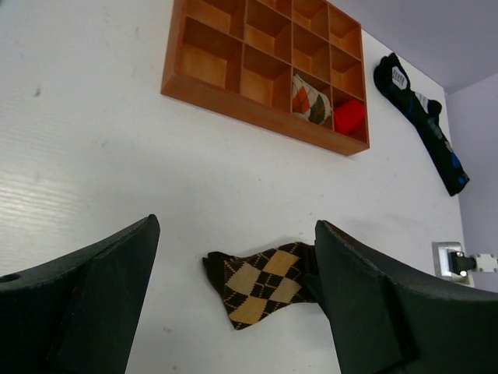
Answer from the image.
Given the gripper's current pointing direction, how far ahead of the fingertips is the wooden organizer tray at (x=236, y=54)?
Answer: 13.0 inches
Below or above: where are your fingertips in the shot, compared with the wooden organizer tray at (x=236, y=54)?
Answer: below
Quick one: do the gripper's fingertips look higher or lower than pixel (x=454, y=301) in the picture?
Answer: higher
